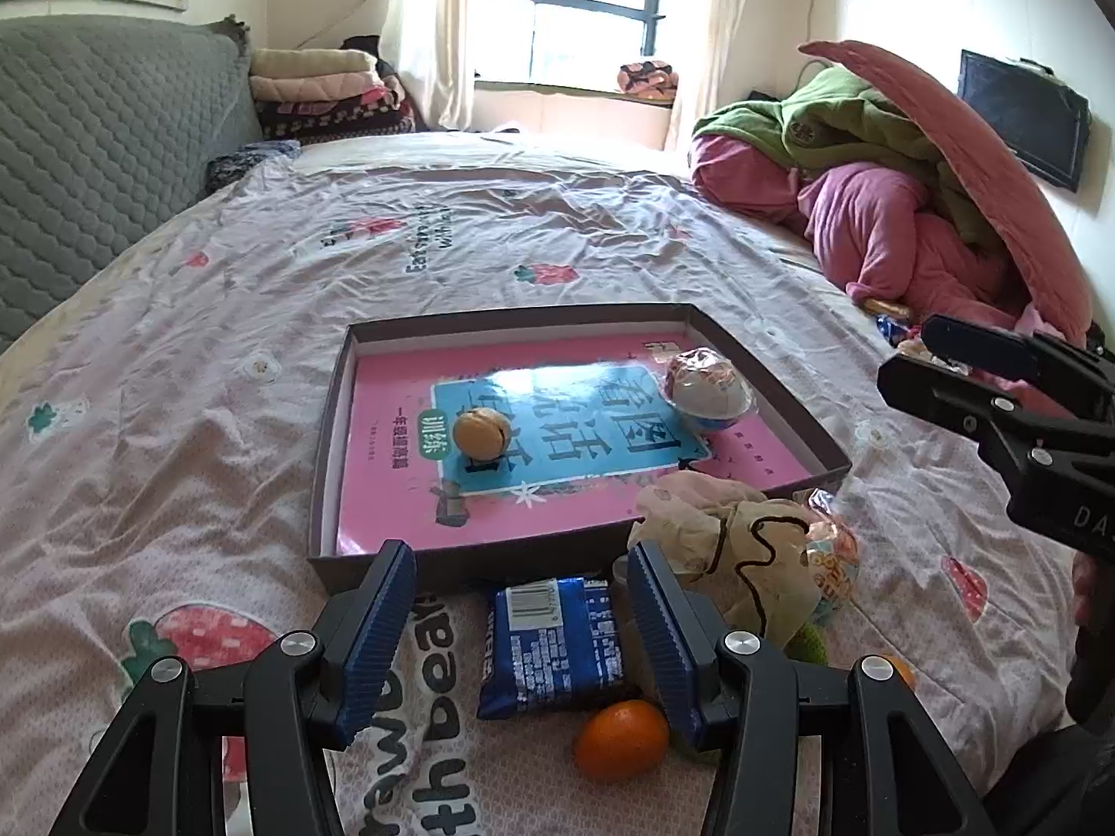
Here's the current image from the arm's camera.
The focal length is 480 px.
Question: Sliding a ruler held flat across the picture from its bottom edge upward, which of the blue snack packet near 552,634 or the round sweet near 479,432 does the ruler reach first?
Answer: The blue snack packet.

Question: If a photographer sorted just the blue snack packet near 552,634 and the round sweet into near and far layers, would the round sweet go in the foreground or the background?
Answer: The background.

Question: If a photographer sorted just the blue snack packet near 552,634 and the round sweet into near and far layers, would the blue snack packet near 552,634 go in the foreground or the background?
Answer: The foreground.

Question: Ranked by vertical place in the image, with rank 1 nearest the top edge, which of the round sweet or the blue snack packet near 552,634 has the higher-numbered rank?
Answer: The blue snack packet.

